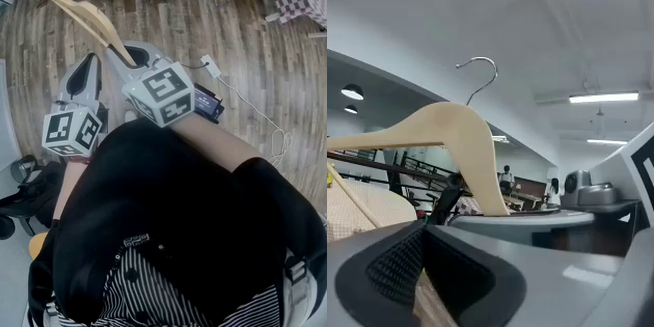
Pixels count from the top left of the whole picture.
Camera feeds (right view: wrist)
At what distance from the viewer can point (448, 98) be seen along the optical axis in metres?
2.321

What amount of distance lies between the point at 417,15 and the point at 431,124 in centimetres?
289.0

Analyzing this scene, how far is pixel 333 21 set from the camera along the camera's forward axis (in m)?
0.766

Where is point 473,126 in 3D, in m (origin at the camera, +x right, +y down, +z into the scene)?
(-0.015, -0.037, 0.156)

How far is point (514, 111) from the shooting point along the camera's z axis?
3.989 metres

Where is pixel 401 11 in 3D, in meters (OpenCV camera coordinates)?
(-1.094, -2.317, 1.447)

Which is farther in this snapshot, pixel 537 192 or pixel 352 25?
pixel 537 192

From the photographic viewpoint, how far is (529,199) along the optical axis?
22.919ft

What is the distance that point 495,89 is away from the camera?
10.880 feet

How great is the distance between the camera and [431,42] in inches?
77.04

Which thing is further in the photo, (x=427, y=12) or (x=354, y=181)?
(x=427, y=12)

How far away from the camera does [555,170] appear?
717.6cm

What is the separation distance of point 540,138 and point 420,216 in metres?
4.606

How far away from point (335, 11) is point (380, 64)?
3.402 feet

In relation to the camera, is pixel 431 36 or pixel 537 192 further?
pixel 537 192

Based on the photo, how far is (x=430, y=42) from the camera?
194.2cm

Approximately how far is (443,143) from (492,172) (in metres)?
0.057

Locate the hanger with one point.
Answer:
[450,139]
